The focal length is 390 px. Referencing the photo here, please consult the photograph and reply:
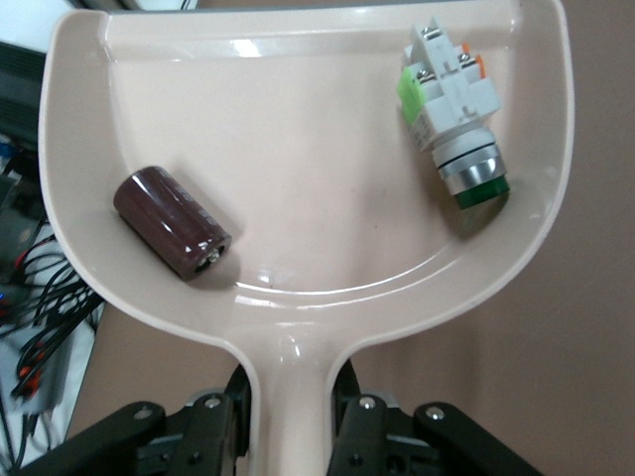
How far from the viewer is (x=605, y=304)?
37.0cm

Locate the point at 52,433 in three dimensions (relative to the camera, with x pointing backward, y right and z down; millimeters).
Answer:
(-434, -305, 218)

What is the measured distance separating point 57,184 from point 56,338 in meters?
0.35

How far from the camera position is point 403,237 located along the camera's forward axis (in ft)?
0.64

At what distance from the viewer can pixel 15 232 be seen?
47.9cm

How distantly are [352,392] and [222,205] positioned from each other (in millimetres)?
118

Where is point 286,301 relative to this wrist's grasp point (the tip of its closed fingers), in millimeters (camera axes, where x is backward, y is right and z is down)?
(-23, -6, -33)

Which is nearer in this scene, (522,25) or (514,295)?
(522,25)

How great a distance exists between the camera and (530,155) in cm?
18.2

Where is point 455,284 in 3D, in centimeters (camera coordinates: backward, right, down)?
(-16.0, 5.7, 1.7)

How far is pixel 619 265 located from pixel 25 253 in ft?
2.24

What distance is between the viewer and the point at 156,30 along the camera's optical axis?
0.20 metres

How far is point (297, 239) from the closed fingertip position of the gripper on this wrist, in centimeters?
7.2

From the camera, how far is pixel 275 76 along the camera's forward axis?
0.661ft

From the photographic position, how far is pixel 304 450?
0.416ft

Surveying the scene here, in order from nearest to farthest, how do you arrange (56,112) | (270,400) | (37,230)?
(270,400), (56,112), (37,230)

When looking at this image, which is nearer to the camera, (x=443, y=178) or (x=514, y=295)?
(x=443, y=178)

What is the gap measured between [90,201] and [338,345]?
13.3 cm

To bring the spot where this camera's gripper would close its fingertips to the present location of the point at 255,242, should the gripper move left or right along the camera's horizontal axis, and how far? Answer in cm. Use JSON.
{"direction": "left", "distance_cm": 2.3}

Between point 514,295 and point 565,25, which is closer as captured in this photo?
point 565,25

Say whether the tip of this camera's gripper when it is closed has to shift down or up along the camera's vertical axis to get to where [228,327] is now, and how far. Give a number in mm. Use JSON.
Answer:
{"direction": "up", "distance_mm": 28}

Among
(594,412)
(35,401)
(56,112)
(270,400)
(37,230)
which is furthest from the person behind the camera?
(37,230)

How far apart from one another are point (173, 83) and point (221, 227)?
83 millimetres

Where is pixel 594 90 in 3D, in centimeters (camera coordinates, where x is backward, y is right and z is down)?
(-42.0, 30.2, -16.7)

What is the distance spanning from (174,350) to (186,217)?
0.29 meters

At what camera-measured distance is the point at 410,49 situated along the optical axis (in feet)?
0.63

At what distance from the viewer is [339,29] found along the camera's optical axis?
0.20m
